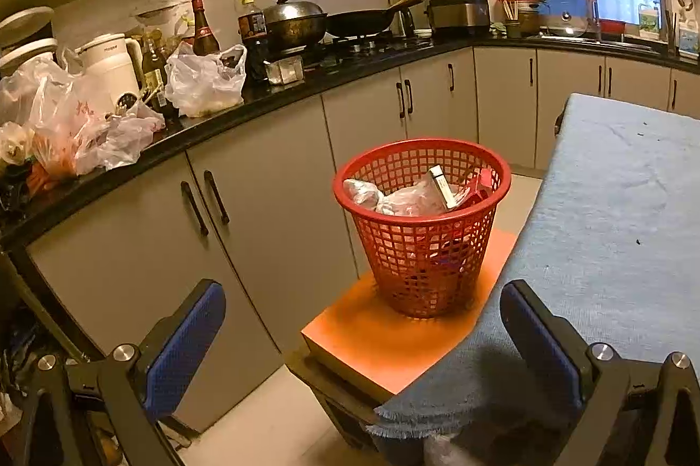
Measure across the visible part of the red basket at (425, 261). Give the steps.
Real size ≈ 23.4 cm
Edge pixels: (402, 140), (473, 291)
Apparent size = √((473 - 402)² + (291 - 140)²) = 167 px
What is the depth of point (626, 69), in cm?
109.7
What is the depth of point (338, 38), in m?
1.313
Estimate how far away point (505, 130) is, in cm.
169.8
